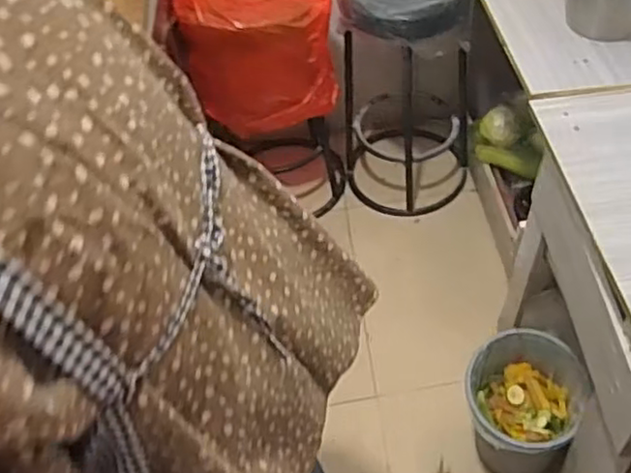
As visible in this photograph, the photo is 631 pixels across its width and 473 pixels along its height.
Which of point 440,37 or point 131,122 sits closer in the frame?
point 131,122

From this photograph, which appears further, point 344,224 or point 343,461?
point 344,224

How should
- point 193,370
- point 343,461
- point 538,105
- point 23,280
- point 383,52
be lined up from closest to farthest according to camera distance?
point 23,280
point 193,370
point 538,105
point 343,461
point 383,52

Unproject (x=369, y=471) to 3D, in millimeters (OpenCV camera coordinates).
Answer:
(127, 511, 1530)

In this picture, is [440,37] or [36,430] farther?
[440,37]

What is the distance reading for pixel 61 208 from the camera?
0.432m

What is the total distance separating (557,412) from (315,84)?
3.185 feet

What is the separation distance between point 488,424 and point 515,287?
1.117ft

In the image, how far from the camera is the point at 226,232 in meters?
0.618

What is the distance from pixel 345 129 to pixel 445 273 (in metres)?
0.521

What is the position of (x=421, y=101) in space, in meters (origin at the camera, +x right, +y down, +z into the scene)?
(0.327, -0.417, 1.986)

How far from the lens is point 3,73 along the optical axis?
1.337 feet

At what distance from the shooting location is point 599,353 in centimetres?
99.6

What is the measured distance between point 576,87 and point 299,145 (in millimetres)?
1002

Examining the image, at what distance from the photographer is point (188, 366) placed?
1.853 feet

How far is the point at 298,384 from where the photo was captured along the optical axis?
2.320 ft

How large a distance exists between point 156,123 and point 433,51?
1197mm

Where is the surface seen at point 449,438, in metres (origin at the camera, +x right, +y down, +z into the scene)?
(0.306, 0.449, 1.517)

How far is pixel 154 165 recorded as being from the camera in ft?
1.674

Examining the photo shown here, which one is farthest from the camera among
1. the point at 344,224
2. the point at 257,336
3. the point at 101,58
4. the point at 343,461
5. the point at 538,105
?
the point at 344,224

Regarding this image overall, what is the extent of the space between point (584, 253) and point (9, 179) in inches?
33.37

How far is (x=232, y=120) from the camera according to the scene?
5.756 ft

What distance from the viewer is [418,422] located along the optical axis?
60.98 inches
